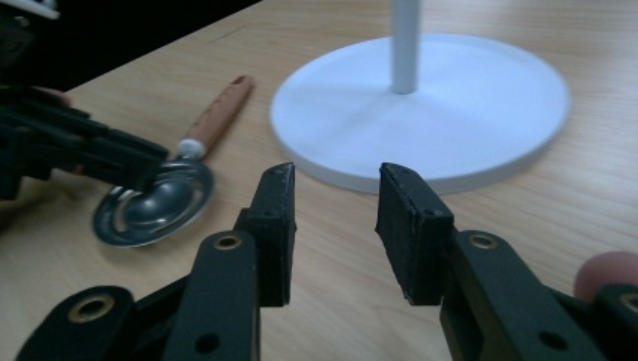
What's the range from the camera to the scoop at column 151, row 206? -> 192 millimeters
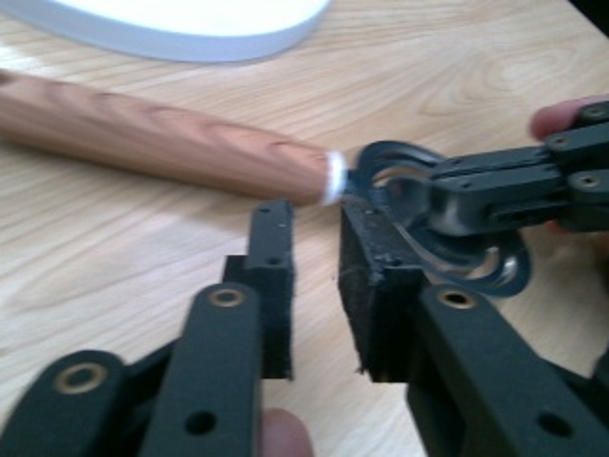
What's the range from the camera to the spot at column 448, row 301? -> 69 millimeters
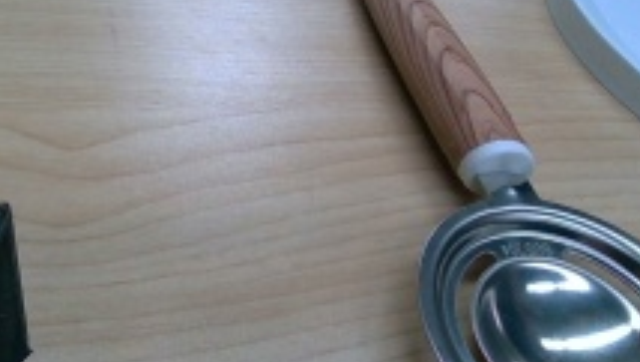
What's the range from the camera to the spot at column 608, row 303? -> 147 millimeters
